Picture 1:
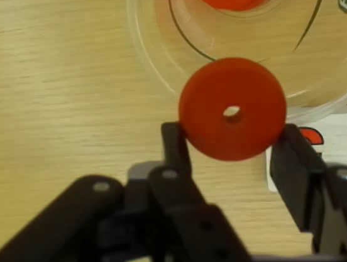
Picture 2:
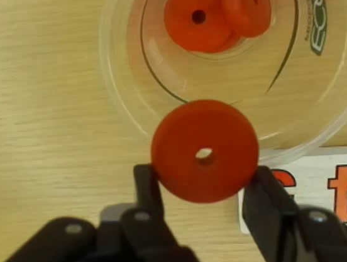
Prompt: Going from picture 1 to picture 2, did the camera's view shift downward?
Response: no

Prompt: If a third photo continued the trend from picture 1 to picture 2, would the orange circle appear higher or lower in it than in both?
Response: lower

